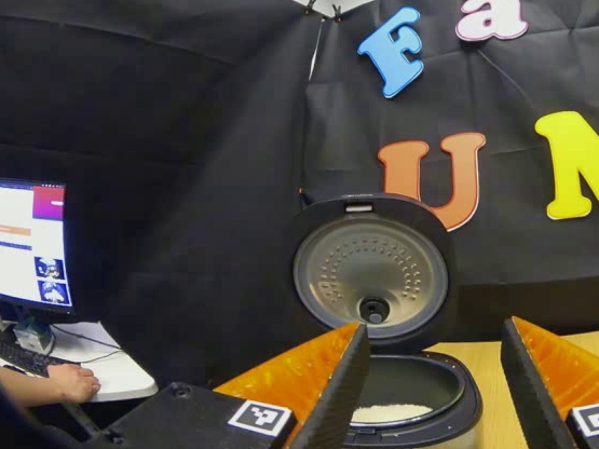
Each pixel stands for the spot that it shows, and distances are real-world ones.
The distance of pixel (219, 239) from pixel (518, 141) is about 856 mm.
Pixel (227, 274) is at a depth of 1001 mm.
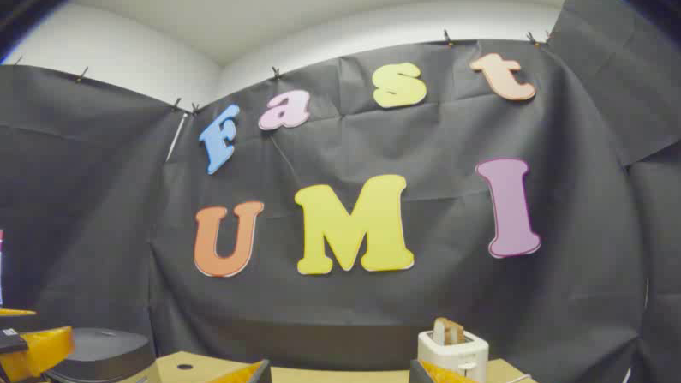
The distance of pixel (188, 187) from pixel (246, 314) is about 719 mm.
Pixel (246, 314) is at a depth of 793 mm.
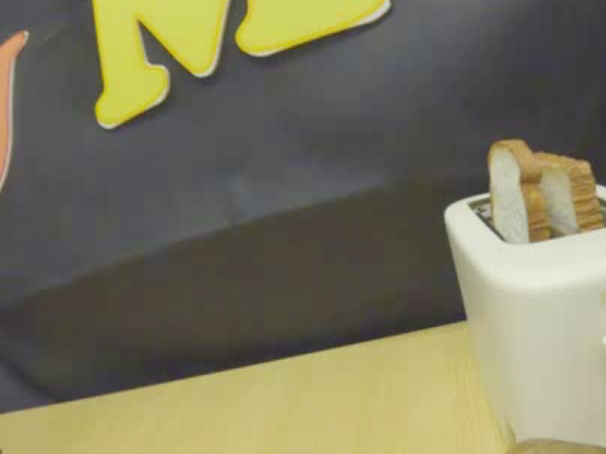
The distance of pixel (278, 451) from the white toaster located at (585, 333) is about 268 mm.
Pixel (423, 147) is at a depth of 433 mm.
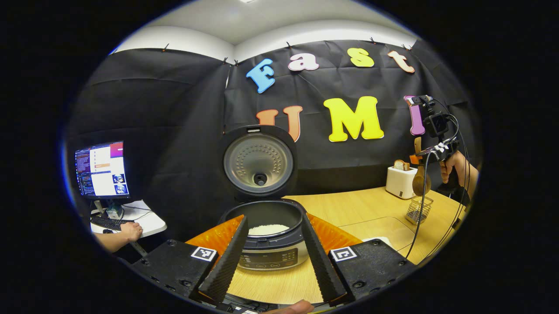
The distance of pixel (290, 200) from the rice cooker located at (270, 244) is about 214 mm.
Pixel (360, 144) is at a depth of 641 mm.
